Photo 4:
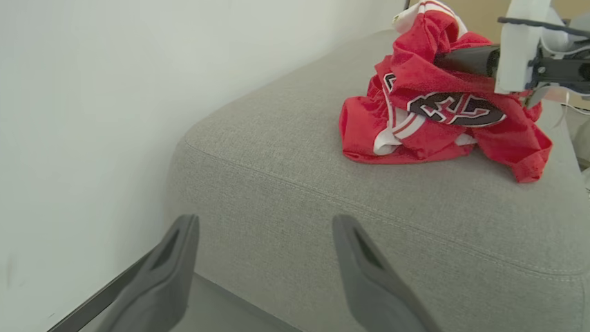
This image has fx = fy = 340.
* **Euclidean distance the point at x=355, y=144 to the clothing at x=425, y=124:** 2.9 inches
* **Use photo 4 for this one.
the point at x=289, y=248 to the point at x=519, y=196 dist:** 9.6 inches
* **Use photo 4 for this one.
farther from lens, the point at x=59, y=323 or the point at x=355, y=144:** the point at x=59, y=323
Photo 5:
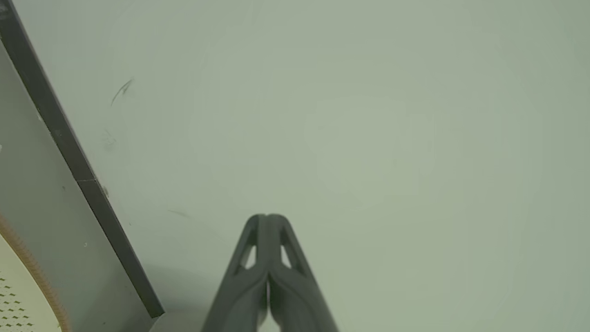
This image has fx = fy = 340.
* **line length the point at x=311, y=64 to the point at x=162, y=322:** 22.1 inches
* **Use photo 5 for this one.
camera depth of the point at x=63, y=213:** 22.8 inches
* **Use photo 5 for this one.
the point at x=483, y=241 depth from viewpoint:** 25.1 inches
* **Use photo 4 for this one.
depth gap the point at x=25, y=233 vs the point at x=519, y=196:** 2.3 inches
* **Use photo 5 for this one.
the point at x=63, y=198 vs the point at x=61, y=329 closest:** the point at x=61, y=329
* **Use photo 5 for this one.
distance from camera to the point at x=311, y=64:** 19.7 inches
